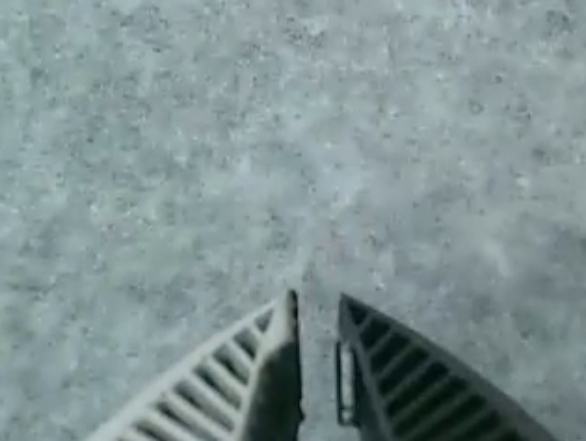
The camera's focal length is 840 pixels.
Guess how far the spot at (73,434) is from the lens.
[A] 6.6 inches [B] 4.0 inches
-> A
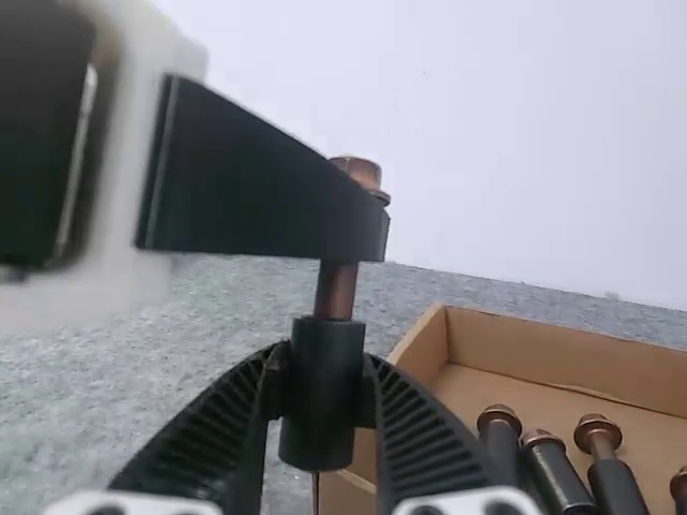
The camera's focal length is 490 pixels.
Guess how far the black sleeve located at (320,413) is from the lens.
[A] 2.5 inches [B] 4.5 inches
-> B
